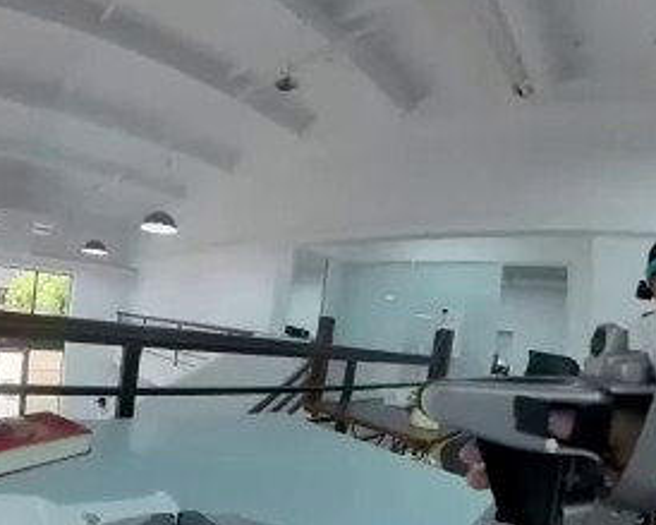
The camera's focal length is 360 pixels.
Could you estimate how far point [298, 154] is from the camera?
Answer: 5.04 m
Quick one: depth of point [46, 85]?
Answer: 3.25 m
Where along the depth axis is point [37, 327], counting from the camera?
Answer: 0.77 m
